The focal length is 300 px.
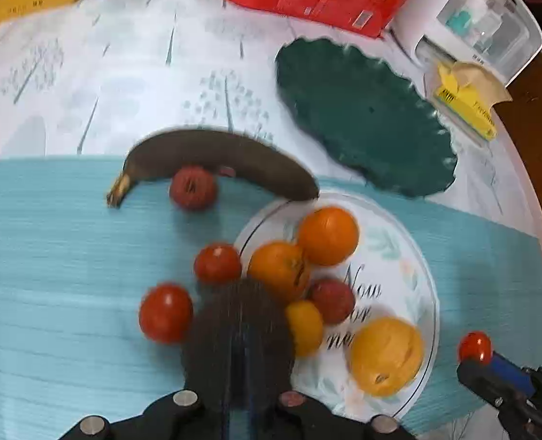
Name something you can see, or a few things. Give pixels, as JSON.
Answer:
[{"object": "dark fuzzy oval fruit", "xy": [239, 305]}]

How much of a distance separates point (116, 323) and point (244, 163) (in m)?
0.137

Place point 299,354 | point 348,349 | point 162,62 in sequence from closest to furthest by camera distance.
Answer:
point 299,354
point 348,349
point 162,62

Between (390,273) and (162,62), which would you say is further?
(162,62)

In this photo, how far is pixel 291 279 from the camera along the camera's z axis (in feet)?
0.557

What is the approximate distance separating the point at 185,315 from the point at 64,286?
8.8cm

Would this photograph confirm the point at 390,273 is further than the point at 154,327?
Yes

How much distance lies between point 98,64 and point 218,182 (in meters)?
0.201

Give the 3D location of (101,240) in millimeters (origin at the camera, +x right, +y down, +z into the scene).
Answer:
(-113, 11, 176)

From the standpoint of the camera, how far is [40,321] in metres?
0.140

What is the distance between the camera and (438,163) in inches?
12.25

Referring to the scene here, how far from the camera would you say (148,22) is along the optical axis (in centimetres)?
30.5

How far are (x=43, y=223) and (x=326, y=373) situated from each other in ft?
0.751

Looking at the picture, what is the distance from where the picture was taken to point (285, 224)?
0.224m

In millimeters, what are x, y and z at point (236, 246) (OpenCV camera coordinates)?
(-24, 18, 204)

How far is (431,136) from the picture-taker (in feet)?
1.102

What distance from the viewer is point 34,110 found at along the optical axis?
20.3cm

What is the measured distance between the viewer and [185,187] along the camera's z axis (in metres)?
0.185
